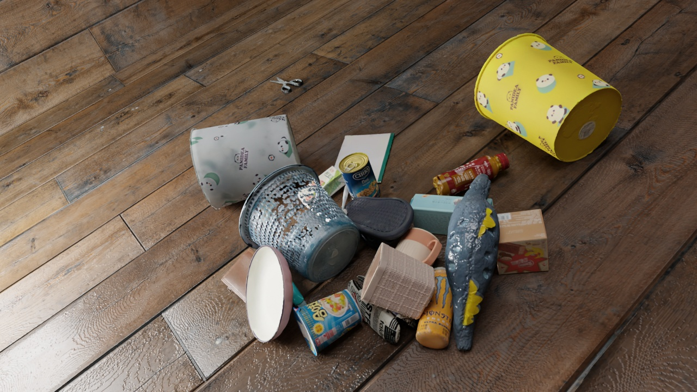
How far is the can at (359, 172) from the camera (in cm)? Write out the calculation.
Edge pixels: (351, 153), (367, 196)
Real size parallel to the image plane ~ 11.3 cm
Size in pixels = sqrt((367 - 351)**2 + (196 - 153)**2) = 46 px
Focal length ~ 500 px
Distance = focal length * real size / size in pixels = 500 * 11.3 / 46 = 122.8 cm
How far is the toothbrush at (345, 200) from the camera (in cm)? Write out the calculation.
Edge pixels: (347, 185), (343, 211)
Real size parallel to the image plane ~ 6.3 cm
Size in pixels = sqrt((347 - 343)**2 + (211 - 185)**2) = 26 px
Distance = focal length * real size / size in pixels = 500 * 6.3 / 26 = 121.2 cm
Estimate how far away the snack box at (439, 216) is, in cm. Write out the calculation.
Edge pixels: (411, 198), (462, 198)
Real size parallel to the image plane ~ 10.9 cm
Size in pixels = 462 - 411 = 51 px
Distance = focal length * real size / size in pixels = 500 * 10.9 / 51 = 106.9 cm
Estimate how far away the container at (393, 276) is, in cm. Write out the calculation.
Edge pixels: (368, 269), (430, 299)
Real size parallel to the image plane ~ 12.6 cm
Size in pixels = sqrt((430 - 368)**2 + (299 - 269)**2) = 69 px
Distance = focal length * real size / size in pixels = 500 * 12.6 / 69 = 91.3 cm
